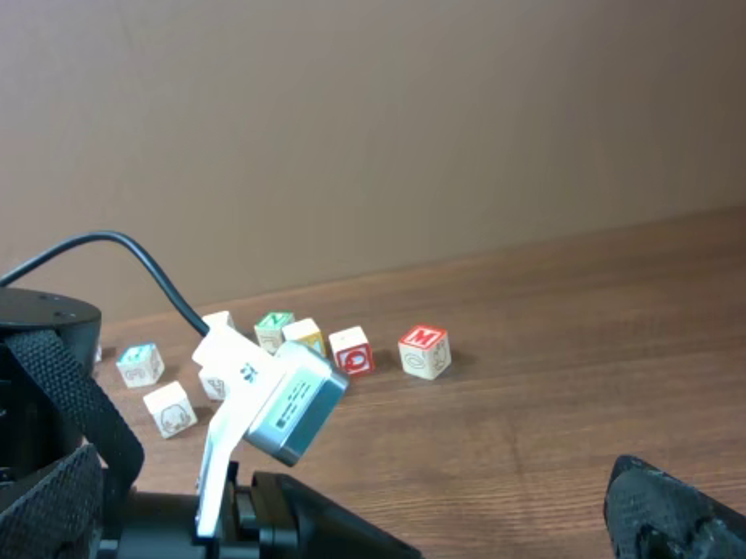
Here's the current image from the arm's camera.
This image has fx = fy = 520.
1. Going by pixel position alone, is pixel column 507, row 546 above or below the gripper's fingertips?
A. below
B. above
A. below
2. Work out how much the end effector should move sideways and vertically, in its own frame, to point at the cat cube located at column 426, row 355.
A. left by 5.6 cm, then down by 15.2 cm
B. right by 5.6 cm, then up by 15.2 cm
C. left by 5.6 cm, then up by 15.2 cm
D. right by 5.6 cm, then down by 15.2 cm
D. right by 5.6 cm, then down by 15.2 cm
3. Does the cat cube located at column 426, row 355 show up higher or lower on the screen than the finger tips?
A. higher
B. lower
A. higher
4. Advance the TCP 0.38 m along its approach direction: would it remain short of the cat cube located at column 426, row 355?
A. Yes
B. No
B. No
